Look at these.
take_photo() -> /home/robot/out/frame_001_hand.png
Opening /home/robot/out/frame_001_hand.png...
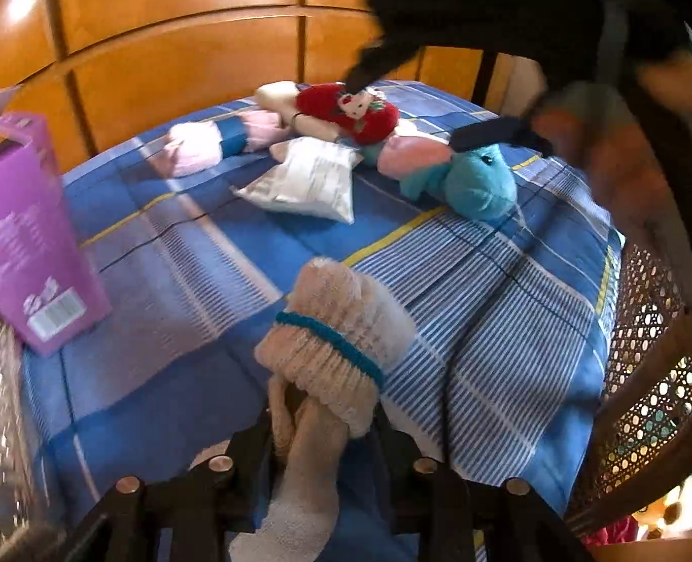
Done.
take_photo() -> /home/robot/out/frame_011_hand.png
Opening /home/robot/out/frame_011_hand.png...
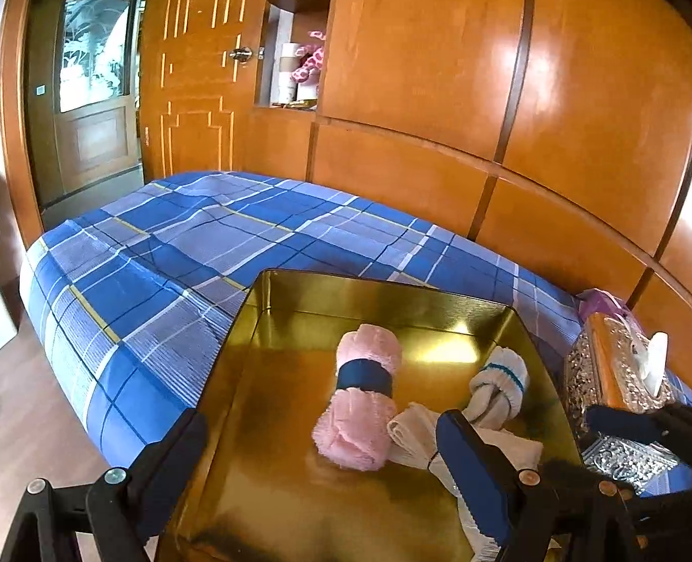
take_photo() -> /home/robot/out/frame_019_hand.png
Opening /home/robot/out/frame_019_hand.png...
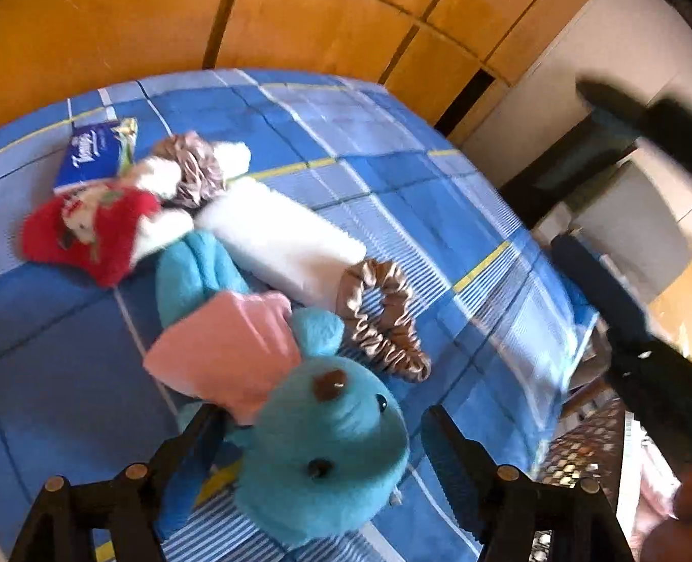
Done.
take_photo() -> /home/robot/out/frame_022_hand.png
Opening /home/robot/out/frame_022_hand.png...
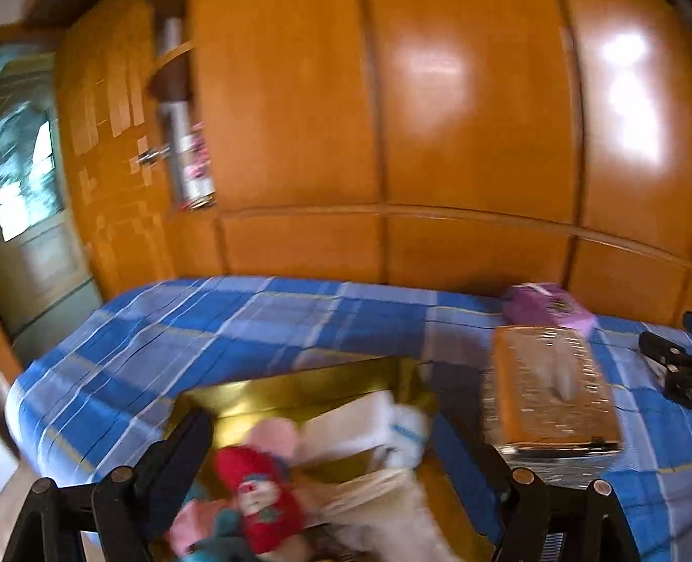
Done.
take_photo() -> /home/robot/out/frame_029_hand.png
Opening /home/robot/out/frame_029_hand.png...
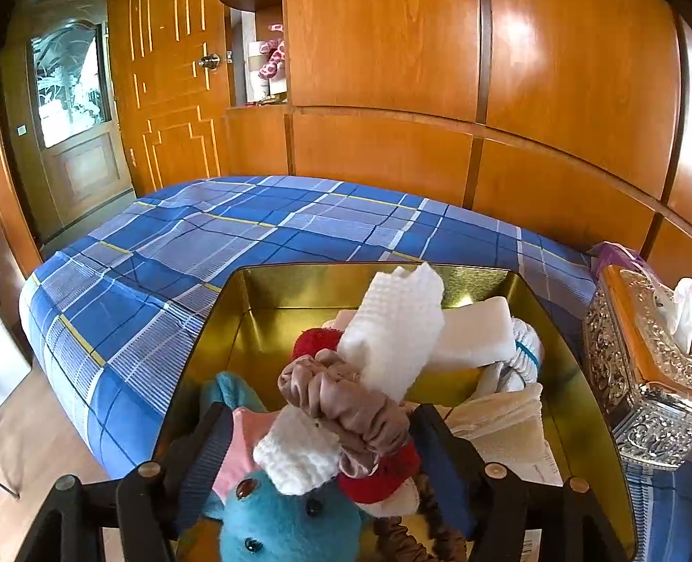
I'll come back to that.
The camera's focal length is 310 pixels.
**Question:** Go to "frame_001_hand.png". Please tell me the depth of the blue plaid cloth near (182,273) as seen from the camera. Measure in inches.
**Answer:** 7 in

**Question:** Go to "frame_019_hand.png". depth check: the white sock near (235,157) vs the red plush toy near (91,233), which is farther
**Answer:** The white sock

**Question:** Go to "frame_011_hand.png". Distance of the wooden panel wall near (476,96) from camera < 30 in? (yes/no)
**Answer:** Yes

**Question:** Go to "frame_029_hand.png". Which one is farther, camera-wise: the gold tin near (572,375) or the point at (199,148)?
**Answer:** The point at (199,148)

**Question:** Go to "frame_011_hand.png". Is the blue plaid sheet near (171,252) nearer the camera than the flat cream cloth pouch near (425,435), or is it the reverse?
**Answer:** The flat cream cloth pouch

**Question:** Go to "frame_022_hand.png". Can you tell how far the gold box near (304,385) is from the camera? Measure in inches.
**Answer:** 13 in

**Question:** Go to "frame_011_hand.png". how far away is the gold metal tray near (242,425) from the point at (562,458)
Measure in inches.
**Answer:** 10 in

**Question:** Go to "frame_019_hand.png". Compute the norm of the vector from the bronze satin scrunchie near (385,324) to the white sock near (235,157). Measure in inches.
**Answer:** 6 in

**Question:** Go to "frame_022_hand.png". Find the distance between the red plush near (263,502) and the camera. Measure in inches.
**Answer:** 6 in

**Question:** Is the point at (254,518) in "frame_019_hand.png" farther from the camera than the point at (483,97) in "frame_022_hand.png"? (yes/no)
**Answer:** No

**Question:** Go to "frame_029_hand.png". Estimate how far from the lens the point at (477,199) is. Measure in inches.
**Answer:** 21 in

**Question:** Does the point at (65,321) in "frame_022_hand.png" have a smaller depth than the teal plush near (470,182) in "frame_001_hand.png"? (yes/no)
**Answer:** No

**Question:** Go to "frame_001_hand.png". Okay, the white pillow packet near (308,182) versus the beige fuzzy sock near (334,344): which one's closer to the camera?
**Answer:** The beige fuzzy sock

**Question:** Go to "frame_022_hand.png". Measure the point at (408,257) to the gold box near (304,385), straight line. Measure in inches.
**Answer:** 14 in

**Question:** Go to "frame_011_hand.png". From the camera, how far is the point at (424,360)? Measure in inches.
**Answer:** 12 in

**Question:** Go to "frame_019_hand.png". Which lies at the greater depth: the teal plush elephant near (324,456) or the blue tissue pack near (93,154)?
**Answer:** The blue tissue pack

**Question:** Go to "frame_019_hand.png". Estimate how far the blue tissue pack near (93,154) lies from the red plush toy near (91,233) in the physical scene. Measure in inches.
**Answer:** 3 in

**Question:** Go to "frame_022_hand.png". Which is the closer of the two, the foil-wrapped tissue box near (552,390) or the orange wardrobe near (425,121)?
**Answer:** The foil-wrapped tissue box

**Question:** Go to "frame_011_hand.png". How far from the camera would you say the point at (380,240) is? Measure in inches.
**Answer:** 19 in

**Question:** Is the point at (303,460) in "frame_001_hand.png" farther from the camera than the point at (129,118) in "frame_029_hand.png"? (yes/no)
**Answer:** No

